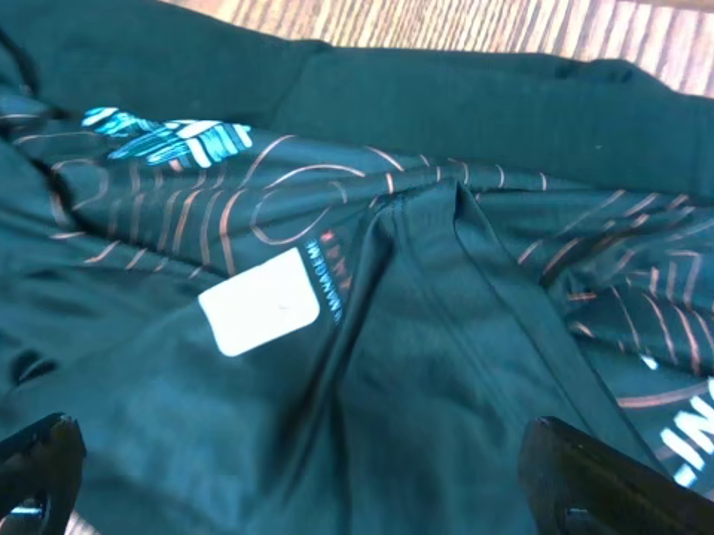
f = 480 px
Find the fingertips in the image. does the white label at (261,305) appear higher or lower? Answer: higher
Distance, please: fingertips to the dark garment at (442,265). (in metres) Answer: 0.089m
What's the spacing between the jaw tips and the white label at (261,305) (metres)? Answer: 0.079m
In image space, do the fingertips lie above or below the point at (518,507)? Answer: above
